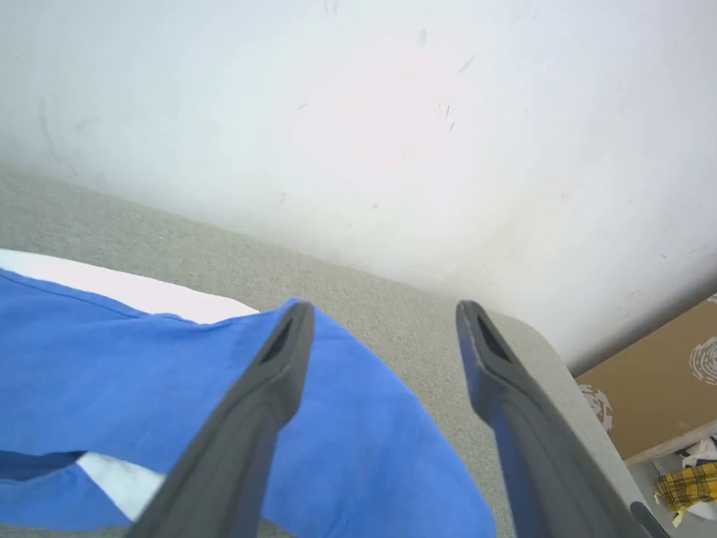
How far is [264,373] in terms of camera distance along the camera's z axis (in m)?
0.080

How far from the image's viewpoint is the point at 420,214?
1.834 feet

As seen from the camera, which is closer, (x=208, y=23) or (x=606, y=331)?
(x=208, y=23)

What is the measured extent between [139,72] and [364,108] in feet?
0.785

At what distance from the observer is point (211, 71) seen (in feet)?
1.317

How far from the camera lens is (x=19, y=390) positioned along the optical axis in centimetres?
21.7

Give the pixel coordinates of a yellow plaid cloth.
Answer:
[715, 483]

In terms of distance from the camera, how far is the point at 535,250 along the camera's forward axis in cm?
63.7

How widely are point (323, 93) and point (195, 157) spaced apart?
6.96 inches

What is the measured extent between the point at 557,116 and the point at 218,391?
0.498 metres

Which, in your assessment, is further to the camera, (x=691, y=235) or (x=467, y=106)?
(x=691, y=235)

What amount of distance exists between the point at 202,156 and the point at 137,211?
0.134 m

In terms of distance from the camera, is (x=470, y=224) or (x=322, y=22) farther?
(x=470, y=224)

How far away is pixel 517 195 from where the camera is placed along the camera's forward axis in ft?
1.794

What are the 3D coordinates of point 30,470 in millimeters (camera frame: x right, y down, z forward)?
(-167, 103, 200)

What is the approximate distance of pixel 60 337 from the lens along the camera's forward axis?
9.71 inches

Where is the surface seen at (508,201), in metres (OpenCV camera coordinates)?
(0.232, -0.105, 0.554)

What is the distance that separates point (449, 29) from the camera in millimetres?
382
